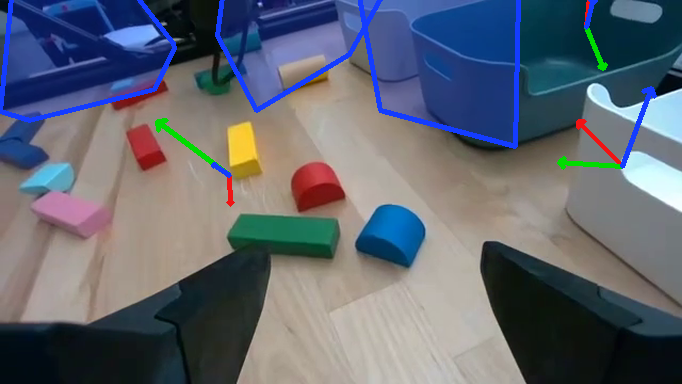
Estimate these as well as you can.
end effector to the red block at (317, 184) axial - 14 cm
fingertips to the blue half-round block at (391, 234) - 10 cm
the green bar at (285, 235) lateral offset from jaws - left 5 cm
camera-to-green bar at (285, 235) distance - 23 cm
